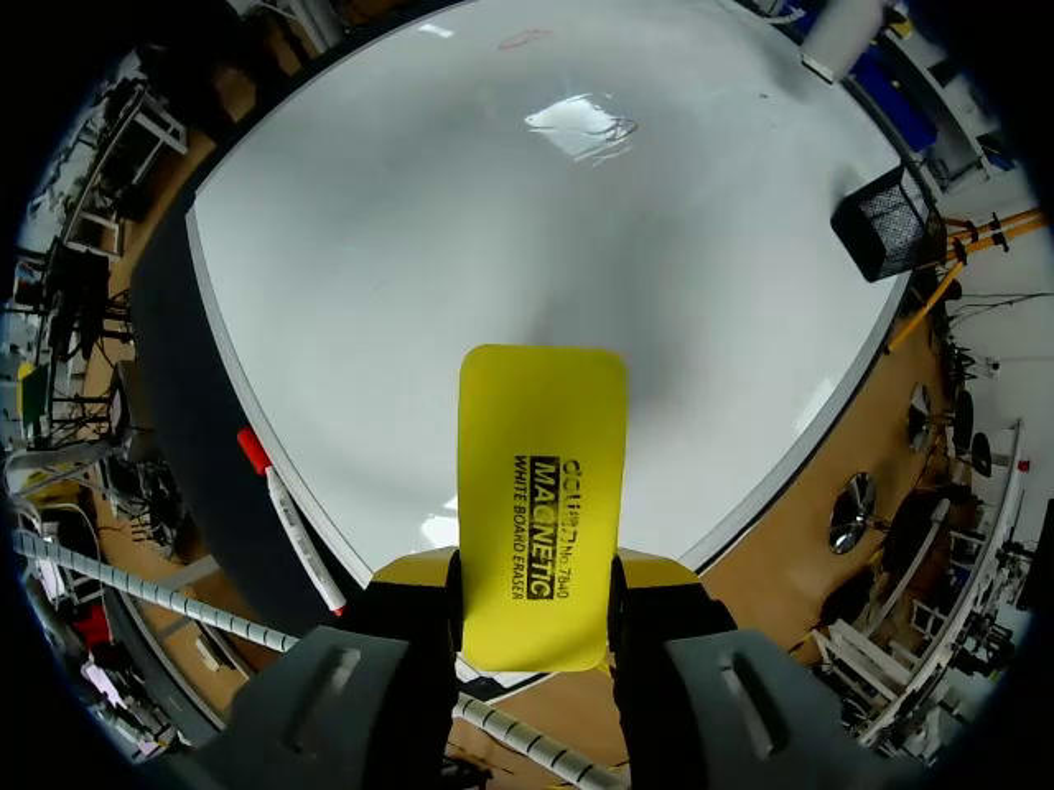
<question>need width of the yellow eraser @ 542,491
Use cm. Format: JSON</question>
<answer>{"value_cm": 4.5}</answer>
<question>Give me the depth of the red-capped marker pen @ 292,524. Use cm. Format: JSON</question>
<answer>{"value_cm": 19.3}</answer>
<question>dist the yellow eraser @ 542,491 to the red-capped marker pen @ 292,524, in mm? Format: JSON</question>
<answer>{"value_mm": 214}</answer>
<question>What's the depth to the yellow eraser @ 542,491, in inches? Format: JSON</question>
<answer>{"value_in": 3.6}</answer>
